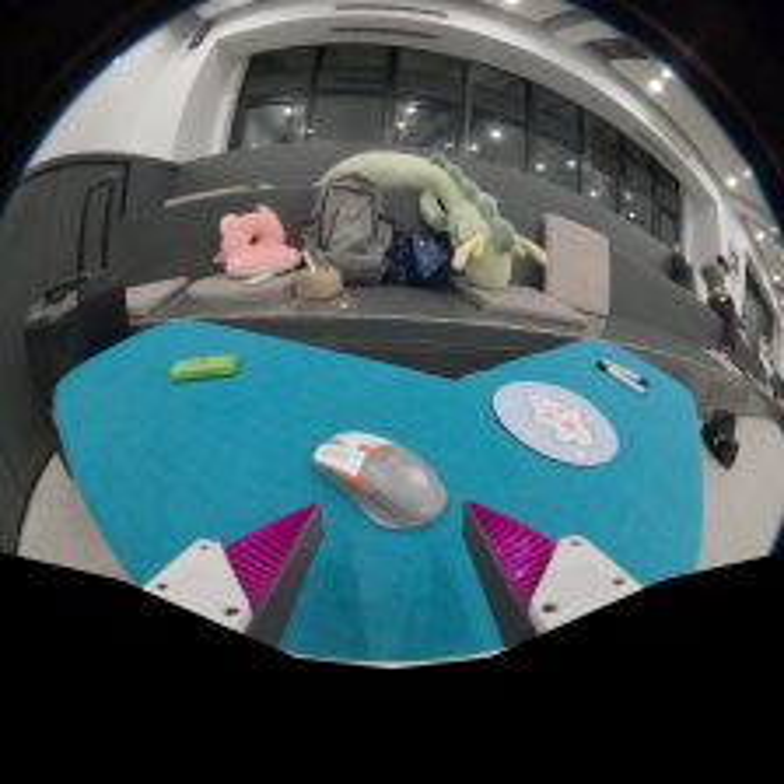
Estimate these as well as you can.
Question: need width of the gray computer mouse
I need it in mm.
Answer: 65 mm.

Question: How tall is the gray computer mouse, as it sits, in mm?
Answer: 36 mm.

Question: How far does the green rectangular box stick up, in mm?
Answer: 23 mm.

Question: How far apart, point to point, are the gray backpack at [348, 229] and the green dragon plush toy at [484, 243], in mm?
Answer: 483 mm.

